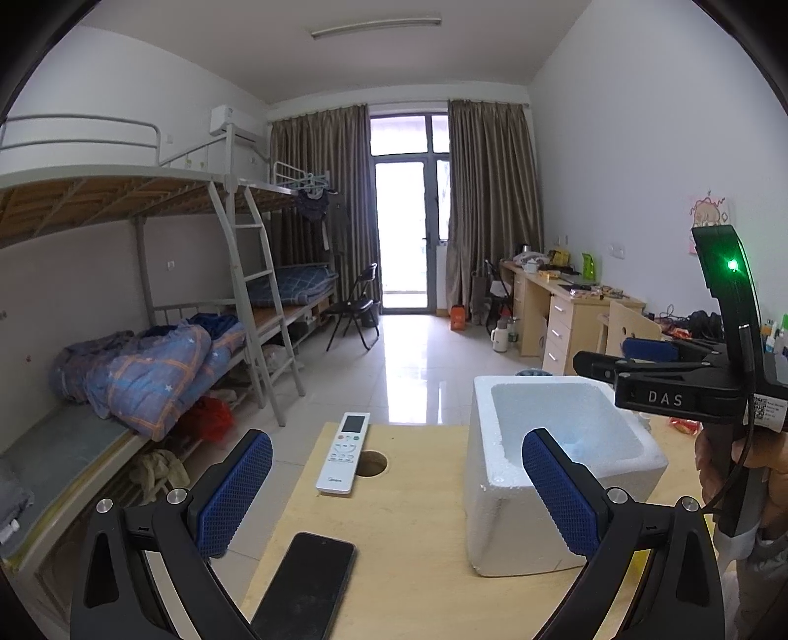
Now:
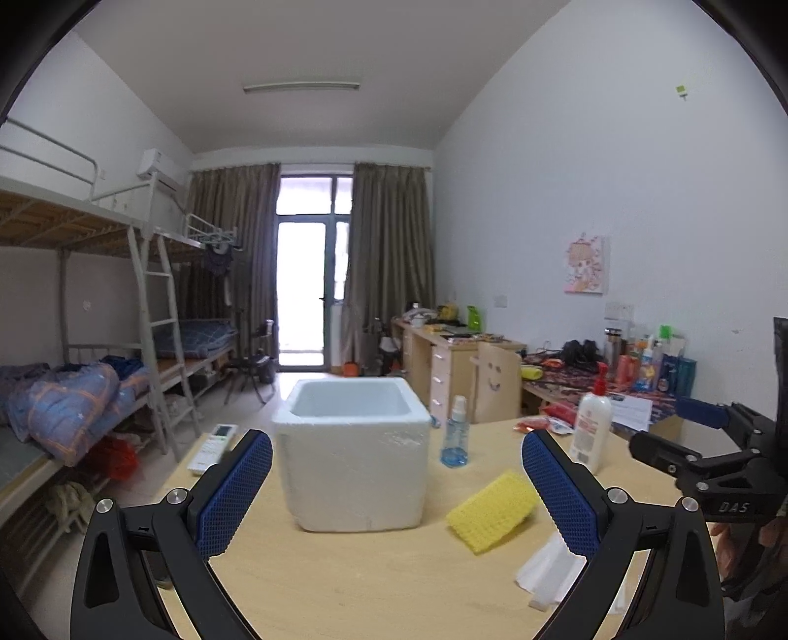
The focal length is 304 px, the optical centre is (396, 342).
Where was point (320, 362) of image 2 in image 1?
[425, 304]
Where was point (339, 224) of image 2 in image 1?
[439, 163]
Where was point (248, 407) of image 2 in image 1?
[352, 353]
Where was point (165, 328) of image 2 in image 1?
[260, 279]
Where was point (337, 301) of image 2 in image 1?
[442, 241]
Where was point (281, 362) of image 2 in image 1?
[385, 304]
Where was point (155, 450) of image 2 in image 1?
[252, 404]
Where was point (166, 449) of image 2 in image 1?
[264, 402]
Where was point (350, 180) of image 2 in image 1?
[445, 118]
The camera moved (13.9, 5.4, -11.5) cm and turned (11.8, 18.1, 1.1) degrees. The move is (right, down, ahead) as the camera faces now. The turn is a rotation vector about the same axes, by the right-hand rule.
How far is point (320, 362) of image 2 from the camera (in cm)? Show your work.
Same point in image 1: (425, 304)
Lens distortion: small
With the camera's turn undone = (425, 304) rotated by (-11.8, -18.1, -1.1) degrees = (327, 368)
Disparity in x = 327 - 320 = 7 px, too small to triangulate
Estimated depth ≈ 389.5 cm
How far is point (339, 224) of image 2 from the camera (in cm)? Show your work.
Same point in image 1: (439, 163)
Lens distortion: too large to triangulate
Estimated depth ≈ 370.6 cm
